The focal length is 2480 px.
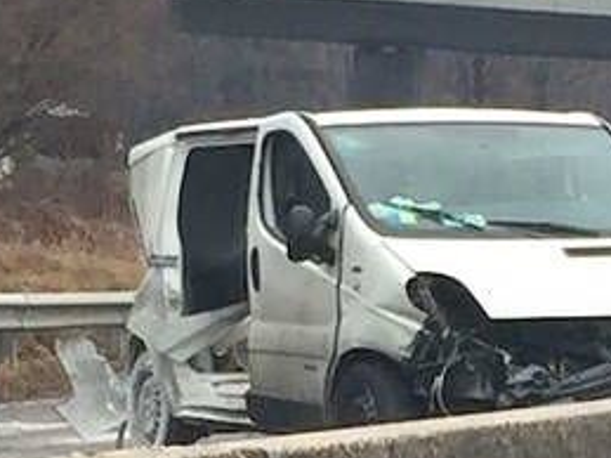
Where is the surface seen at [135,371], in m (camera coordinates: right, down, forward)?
(-0.97, 0.81, 14.15)

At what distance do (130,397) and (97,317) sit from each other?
6.90 meters

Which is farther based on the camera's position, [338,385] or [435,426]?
[338,385]

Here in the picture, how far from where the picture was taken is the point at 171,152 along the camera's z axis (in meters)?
13.9

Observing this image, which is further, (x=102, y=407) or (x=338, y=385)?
(x=102, y=407)

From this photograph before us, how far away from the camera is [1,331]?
20.5 m

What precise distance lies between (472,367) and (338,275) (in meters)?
1.19

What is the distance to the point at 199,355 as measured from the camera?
532 inches

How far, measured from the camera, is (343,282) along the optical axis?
11279 millimetres

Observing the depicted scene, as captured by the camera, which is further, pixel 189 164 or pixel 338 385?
pixel 189 164

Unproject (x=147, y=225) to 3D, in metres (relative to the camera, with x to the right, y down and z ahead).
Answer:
(-0.90, -0.02, 14.24)

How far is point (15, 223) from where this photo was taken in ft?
115

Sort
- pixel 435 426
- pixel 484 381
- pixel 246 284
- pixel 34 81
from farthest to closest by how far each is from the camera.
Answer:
pixel 34 81, pixel 246 284, pixel 484 381, pixel 435 426

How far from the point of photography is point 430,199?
11.4 metres

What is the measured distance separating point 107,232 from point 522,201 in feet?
80.5

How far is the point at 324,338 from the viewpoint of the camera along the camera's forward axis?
1147cm

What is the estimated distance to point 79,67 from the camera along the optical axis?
39219mm

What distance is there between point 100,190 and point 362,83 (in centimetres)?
3292

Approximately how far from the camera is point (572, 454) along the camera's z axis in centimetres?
568

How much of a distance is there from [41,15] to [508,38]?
3238cm

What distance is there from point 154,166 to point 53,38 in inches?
963

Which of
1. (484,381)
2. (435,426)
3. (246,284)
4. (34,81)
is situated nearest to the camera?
(435,426)

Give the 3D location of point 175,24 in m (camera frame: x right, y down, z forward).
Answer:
(-3.07, -4.82, 59.13)
